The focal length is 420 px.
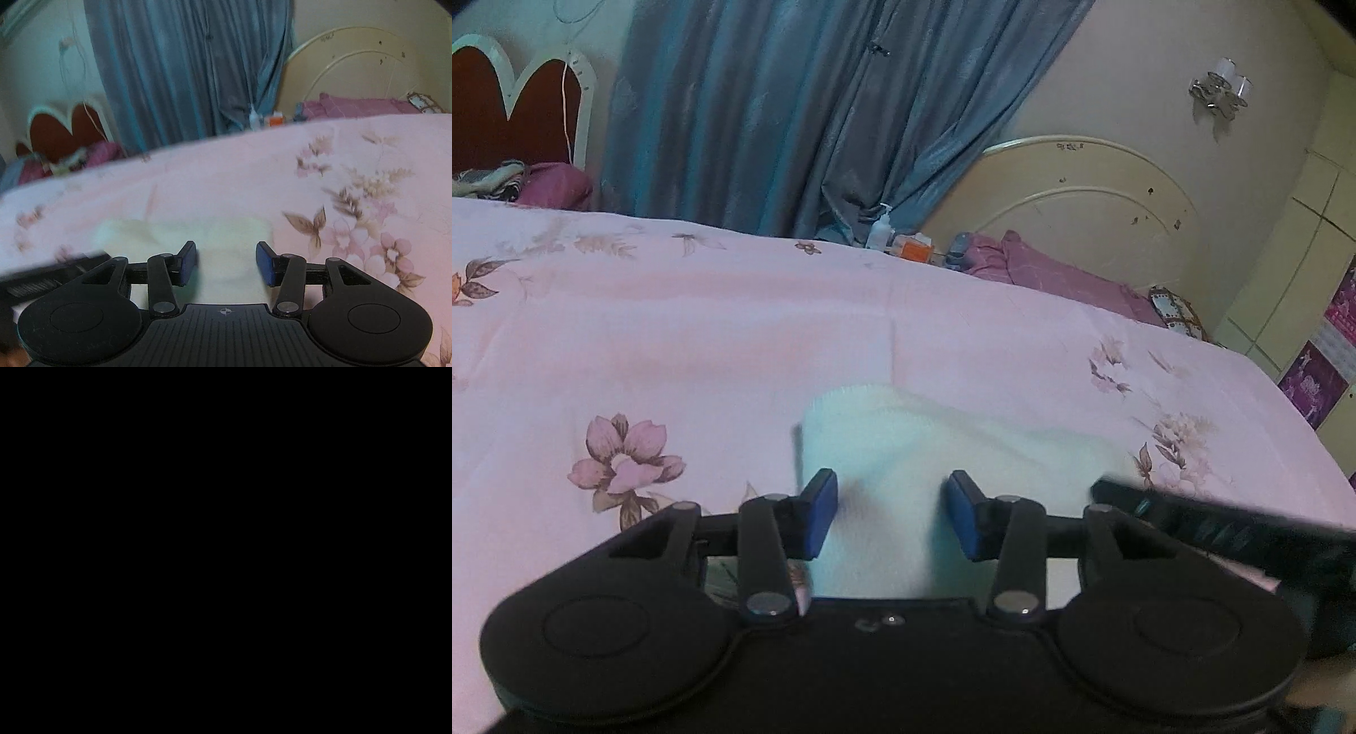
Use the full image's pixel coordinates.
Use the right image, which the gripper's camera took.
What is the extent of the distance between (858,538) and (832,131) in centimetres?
129.2

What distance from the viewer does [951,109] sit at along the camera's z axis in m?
1.164

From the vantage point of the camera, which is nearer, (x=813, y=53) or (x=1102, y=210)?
(x=813, y=53)

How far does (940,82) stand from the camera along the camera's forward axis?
1099mm

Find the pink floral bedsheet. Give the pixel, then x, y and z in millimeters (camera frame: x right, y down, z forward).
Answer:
[678, 337], at (-120, -25, 212)

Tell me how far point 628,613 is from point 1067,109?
5.522ft

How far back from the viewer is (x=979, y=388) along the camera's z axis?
27.3 centimetres

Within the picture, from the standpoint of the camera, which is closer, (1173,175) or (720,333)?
(720,333)

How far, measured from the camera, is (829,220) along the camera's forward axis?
4.289ft

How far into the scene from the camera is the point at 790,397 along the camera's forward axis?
8.31 inches

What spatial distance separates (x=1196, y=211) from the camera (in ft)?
4.982

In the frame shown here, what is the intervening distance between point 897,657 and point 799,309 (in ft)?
0.791

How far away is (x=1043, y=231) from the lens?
151.0cm

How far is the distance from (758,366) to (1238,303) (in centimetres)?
282.7

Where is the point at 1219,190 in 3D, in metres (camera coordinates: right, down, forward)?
(1.598, -0.950, 1.452)

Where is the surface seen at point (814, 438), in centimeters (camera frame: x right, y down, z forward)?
(-3.4, 2.3, 17.5)

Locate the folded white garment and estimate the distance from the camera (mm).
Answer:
[905,445], 167 mm

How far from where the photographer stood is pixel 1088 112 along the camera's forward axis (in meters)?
1.209
